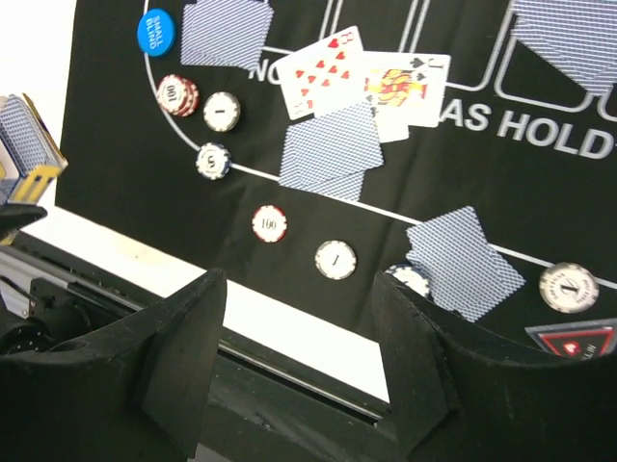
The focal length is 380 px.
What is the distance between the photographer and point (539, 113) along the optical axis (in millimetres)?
311

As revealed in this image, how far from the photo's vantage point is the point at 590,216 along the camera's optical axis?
0.309 meters

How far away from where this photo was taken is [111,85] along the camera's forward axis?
0.464 metres

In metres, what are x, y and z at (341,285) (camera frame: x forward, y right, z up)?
(0.394, 0.037, -0.058)

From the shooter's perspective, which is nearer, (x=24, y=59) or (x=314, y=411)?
(x=314, y=411)

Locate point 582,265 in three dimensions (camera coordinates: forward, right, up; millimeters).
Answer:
(315, 232, -30)

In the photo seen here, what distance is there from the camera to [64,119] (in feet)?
1.639

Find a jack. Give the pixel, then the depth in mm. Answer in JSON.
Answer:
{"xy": [410, 89], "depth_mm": 344}

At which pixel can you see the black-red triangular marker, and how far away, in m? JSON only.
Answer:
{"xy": [574, 341], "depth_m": 0.319}

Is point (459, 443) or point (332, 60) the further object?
point (332, 60)

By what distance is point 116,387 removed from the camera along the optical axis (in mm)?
63

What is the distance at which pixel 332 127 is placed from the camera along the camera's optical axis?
0.372 m

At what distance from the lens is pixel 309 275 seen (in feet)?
1.329

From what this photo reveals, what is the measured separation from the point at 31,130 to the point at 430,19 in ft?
1.097

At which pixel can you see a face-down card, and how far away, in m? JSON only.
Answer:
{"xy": [333, 148], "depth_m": 0.375}

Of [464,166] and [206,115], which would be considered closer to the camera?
[464,166]

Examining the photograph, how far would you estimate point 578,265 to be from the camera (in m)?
0.302

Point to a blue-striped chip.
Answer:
[407,277]

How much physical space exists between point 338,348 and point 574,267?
0.753 ft

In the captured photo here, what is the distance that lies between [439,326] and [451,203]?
280mm

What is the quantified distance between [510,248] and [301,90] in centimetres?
24.7
